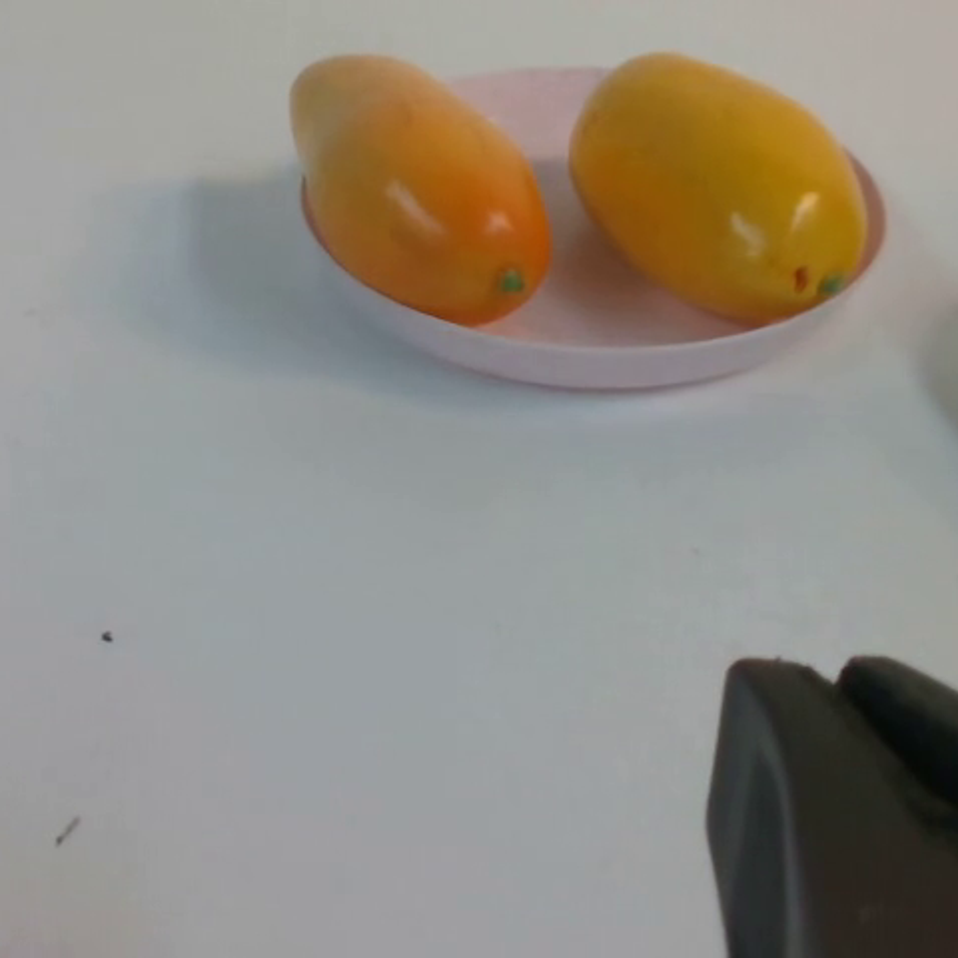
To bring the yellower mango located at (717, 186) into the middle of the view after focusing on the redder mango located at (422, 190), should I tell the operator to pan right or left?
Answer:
right
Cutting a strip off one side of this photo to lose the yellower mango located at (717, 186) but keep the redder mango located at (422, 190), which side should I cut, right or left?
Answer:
right
